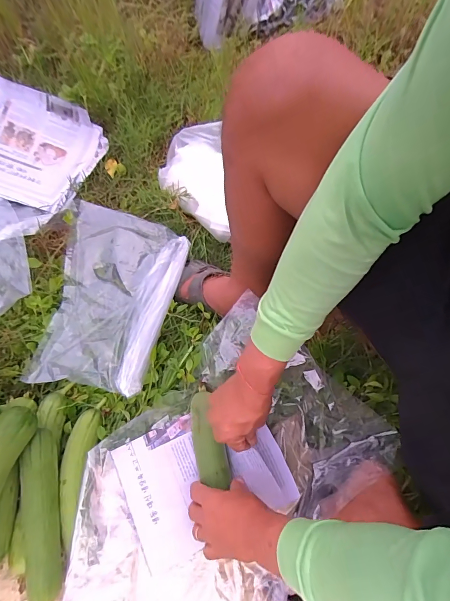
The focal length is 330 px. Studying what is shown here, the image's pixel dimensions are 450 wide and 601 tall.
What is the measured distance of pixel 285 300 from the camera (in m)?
0.365

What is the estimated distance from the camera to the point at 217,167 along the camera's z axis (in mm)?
856

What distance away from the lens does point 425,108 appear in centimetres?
23.8

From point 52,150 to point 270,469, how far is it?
0.924 meters

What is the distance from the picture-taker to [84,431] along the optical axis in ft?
1.878

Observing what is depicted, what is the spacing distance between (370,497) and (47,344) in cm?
62.0

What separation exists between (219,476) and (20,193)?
814 mm

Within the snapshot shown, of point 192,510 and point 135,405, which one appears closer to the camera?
point 192,510

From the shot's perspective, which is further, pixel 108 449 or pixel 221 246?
pixel 221 246

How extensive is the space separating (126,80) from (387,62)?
79.1 cm

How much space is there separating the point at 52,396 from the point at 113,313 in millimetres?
191

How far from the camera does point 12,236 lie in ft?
2.400

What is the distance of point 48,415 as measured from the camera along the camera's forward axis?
1.860 feet

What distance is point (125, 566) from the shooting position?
499 mm

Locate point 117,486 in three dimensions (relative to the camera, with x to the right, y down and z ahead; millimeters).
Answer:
(-182, 313, 540)

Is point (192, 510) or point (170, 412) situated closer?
point (192, 510)

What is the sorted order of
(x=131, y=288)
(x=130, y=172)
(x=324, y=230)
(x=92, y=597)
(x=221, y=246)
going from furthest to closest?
(x=130, y=172), (x=221, y=246), (x=131, y=288), (x=92, y=597), (x=324, y=230)

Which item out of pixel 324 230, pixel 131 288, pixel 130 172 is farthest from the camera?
pixel 130 172

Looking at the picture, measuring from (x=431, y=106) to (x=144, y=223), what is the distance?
575 mm

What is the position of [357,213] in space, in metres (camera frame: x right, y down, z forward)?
(0.117, -0.076, 0.302)

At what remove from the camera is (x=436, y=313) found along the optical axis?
371 millimetres

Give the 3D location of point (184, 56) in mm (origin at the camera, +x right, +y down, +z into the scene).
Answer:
(-125, -737, 1047)

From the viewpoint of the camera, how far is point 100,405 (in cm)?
62.5
